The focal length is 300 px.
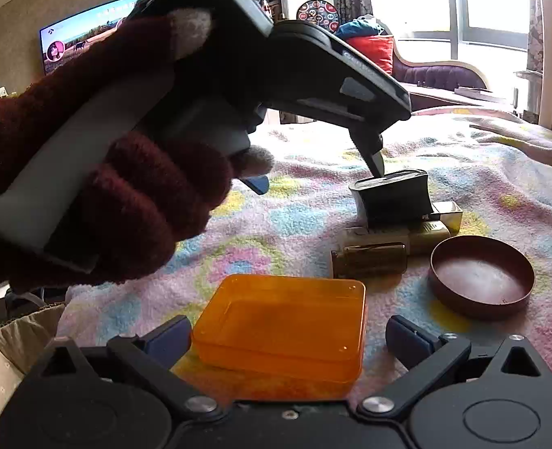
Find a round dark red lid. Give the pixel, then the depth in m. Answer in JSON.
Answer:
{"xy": [483, 273], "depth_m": 0.165}

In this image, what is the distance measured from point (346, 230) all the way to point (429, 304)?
0.266 ft

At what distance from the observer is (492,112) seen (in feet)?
2.07

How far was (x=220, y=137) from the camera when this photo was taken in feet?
0.44

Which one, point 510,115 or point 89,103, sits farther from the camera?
point 510,115

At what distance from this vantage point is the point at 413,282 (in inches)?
6.90

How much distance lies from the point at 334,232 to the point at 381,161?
7.5 cm

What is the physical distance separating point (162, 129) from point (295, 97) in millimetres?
70

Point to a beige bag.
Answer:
(3, 365)

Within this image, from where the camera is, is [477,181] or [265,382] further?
[477,181]

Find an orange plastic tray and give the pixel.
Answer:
(284, 321)

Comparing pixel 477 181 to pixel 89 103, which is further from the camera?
pixel 477 181

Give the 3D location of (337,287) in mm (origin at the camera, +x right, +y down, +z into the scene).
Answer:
(28, 29, 136)

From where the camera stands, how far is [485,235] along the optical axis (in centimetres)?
20.3

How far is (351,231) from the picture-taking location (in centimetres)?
21.1

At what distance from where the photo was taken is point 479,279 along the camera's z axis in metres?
0.16

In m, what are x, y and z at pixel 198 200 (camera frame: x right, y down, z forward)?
(-0.027, -0.009, 0.105)

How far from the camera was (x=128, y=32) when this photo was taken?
0.08m

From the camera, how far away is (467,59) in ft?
4.78

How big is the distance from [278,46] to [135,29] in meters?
0.06
